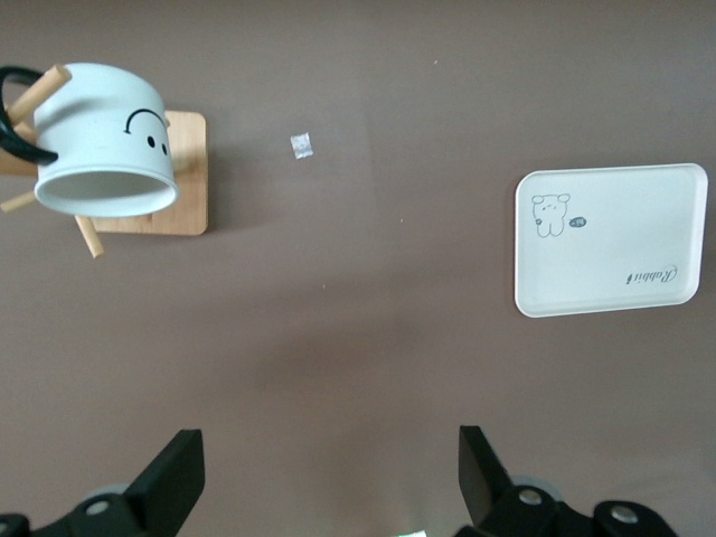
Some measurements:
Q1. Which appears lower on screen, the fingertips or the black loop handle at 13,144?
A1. The fingertips

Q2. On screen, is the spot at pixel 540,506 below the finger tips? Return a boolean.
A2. True

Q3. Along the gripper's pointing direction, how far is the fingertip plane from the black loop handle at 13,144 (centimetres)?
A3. 11.0 cm

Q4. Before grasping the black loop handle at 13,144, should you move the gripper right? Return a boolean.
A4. False

